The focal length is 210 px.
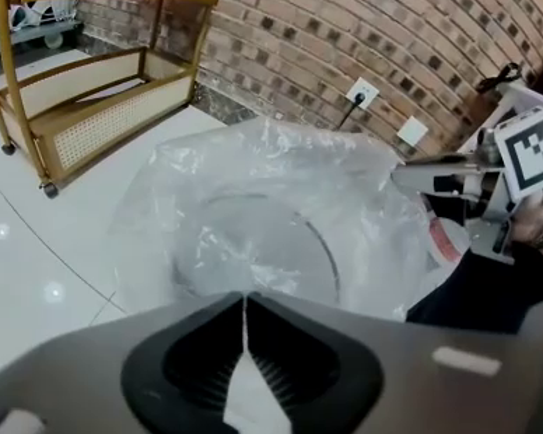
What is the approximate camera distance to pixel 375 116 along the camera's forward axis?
2.305 ft

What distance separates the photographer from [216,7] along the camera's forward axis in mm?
528

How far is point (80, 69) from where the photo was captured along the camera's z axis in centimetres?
41.8

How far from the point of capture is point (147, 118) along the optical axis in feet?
1.861

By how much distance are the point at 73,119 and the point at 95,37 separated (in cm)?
90.5

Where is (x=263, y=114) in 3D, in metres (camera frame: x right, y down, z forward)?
(-0.024, -0.421, 0.805)

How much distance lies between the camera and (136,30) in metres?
0.607

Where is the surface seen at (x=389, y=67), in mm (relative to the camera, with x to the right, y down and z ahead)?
(413, -479, 572)

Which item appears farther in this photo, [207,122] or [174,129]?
[207,122]

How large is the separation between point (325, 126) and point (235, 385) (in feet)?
2.791

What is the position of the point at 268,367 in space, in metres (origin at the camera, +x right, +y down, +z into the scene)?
(0.000, 0.078, 0.100)

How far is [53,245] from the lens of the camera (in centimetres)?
32.1

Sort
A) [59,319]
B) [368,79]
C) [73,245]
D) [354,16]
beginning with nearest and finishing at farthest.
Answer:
1. [59,319]
2. [73,245]
3. [354,16]
4. [368,79]

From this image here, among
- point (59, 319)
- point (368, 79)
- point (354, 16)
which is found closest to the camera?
point (59, 319)

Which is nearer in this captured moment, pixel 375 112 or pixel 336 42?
pixel 336 42

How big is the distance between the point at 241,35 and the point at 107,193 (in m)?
0.703

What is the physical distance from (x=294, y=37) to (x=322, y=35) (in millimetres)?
95

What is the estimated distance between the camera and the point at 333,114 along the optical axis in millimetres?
738

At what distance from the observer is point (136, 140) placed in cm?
57.6

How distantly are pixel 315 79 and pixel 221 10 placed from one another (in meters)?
0.430

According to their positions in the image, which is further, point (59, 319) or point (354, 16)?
point (354, 16)

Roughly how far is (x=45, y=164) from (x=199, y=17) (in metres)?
0.739

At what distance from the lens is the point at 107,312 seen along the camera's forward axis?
1.084 feet
